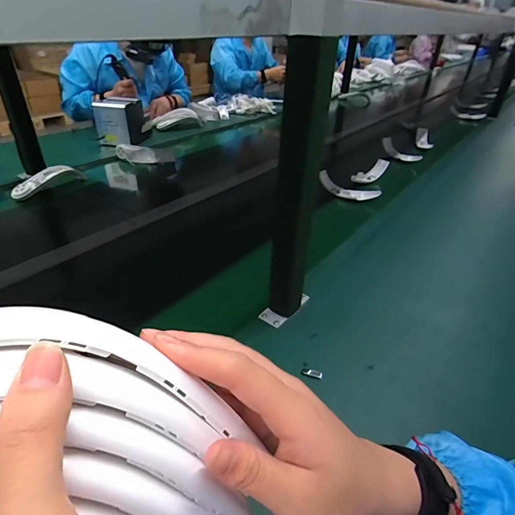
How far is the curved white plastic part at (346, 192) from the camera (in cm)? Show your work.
Edges: (319, 173), (379, 196)
Real size ≈ 18.5 cm
Size in the image = √((379 - 319)² + (196 - 173)²) = 64 px
Focal length ≈ 350 px
Depth = focal length · real size / size in the image = 350 · 18.5 / 64 = 101.2 cm
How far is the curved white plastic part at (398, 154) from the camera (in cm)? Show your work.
Edges: (382, 140), (419, 161)
Real size ≈ 15.9 cm
Size in the image = √((419 - 382)² + (161 - 140)²) = 43 px
Depth = focal length · real size / size in the image = 350 · 15.9 / 43 = 129.4 cm
